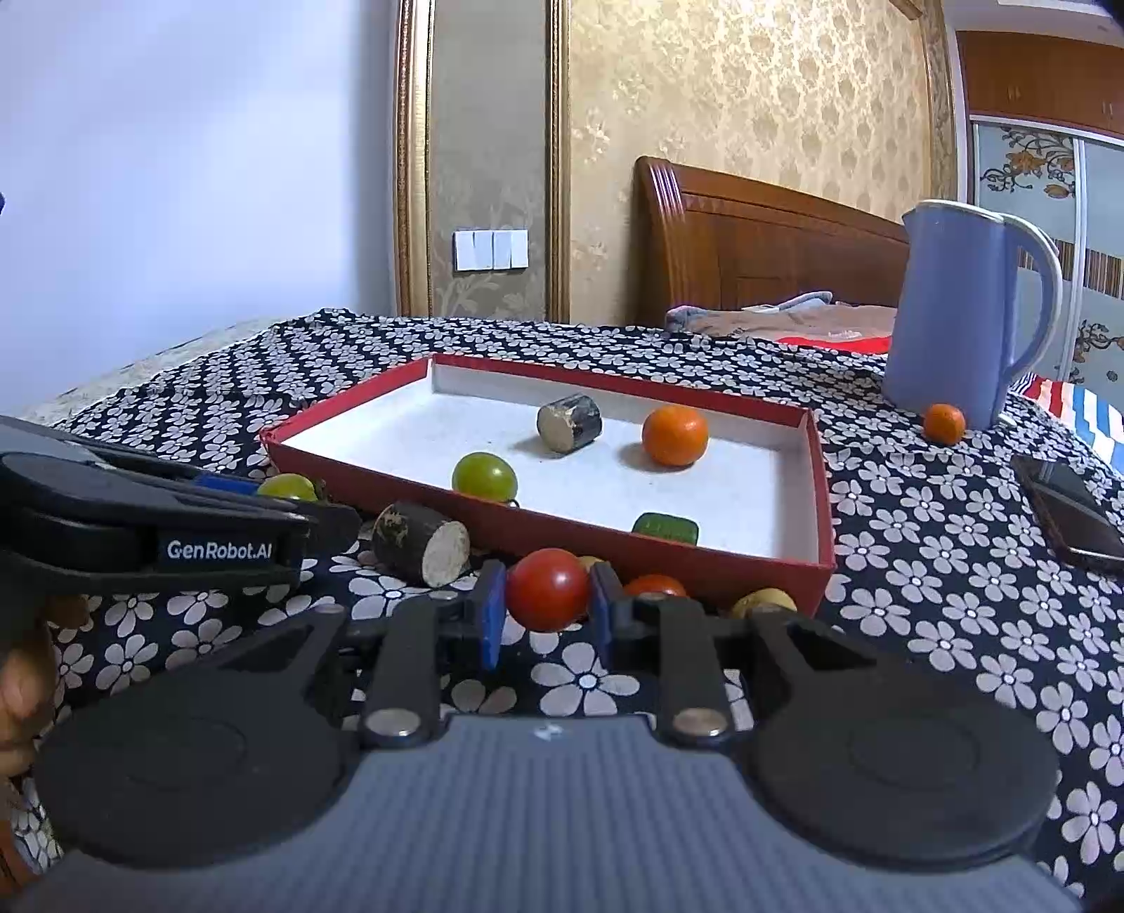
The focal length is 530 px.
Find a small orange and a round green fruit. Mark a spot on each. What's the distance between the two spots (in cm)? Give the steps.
Small orange: at (676, 435), depth ≈ 32.1 cm
Round green fruit: at (485, 477), depth ≈ 27.1 cm
Offset in the image plane ≈ 11.5 cm
Depth offset = 32.1 − 27.1 = 5.0 cm
Total distance = √(offset in the image plane² + depth offset²) = √(11.5² + 5.0²) = 12.5 cm
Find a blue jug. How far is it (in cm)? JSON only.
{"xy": [954, 324], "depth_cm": 40.5}
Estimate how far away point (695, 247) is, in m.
1.303
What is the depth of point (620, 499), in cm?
29.9
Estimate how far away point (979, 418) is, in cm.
41.0
